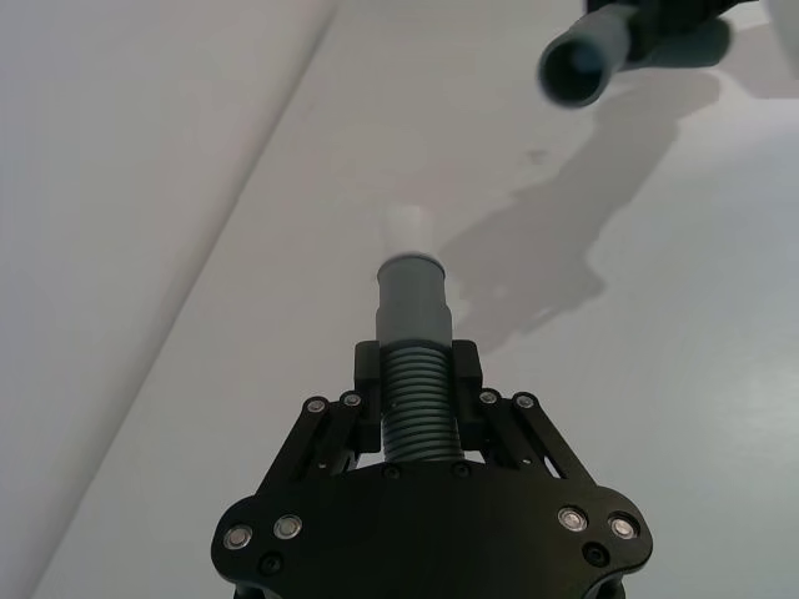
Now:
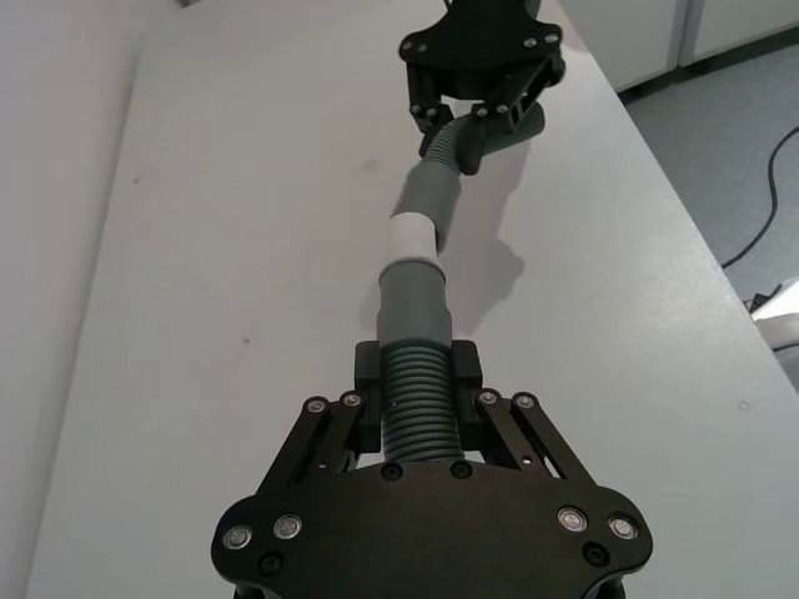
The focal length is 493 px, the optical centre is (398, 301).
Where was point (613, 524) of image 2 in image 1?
on the gripper
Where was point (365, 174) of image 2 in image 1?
[531, 166]
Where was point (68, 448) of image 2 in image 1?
[199, 329]
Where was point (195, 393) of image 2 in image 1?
[322, 316]
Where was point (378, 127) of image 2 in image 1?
[555, 128]
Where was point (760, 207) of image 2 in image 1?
out of view
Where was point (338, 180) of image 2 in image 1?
[504, 166]
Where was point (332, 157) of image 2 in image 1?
[502, 145]
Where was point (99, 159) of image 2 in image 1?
[284, 98]
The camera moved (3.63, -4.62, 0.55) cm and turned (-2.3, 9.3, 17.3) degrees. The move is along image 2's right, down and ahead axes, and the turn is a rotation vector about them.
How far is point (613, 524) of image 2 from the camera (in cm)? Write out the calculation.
Same point in image 1: it moves with the camera, so can't triangulate
Estimated depth ≈ 11.1 cm
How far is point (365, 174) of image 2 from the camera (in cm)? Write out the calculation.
Same point in image 1: (531, 166)
Lens distortion: small
With the camera's turn undone = (531, 166) rotated by (2.3, -9.3, -17.3) degrees = (402, 127)
Parallax in y = 127 - 174 = -47 px
Pixels from centre = 127 - 301 = -174 px
Depth = (focal length · move down - pixels from centre · move ahead) / parallax = (493 · (-4.62) - (-174) · 0.55) / (-47) = (-2277.66 - (-95.7)) / (-47) = -2181.96 / (-47) = 46.4 cm
